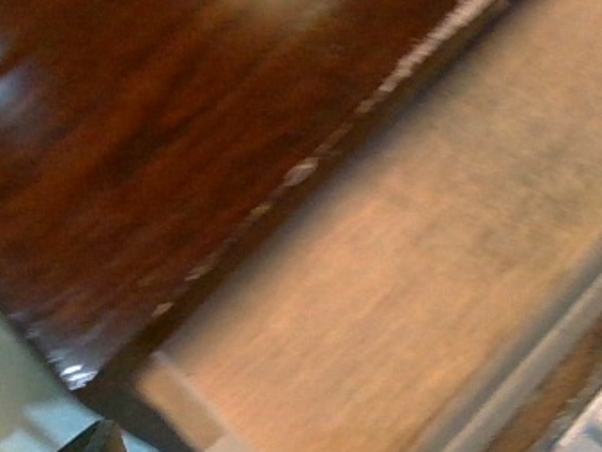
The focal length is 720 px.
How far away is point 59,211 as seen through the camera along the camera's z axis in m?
0.218

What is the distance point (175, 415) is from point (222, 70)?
0.108m

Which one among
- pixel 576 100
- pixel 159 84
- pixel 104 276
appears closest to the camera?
pixel 104 276

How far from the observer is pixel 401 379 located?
247mm

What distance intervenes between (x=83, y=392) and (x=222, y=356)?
0.280 feet

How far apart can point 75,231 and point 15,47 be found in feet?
0.299

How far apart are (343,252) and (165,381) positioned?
0.318 ft

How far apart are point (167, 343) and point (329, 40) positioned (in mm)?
105

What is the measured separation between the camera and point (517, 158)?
28.3 cm

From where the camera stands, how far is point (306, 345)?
263mm

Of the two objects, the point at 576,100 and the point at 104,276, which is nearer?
the point at 104,276

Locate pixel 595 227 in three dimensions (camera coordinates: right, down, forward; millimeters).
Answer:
(108, 1, 257)

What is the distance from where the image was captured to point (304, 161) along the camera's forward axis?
205 mm

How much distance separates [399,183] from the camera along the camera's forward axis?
11.53 inches

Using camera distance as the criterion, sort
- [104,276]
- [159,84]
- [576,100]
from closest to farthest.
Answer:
1. [104,276]
2. [159,84]
3. [576,100]

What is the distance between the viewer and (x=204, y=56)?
0.237 m

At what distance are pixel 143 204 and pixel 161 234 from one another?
0.013m

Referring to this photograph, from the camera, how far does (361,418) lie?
24.2 centimetres

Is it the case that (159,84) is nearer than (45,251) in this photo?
No

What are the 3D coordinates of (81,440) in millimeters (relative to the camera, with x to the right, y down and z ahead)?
(-29, 28, 92)

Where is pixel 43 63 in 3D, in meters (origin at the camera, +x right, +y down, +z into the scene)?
(-0.089, -0.056, 0.256)

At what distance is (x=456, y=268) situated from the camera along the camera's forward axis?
0.872 feet

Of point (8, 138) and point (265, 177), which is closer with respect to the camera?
point (265, 177)
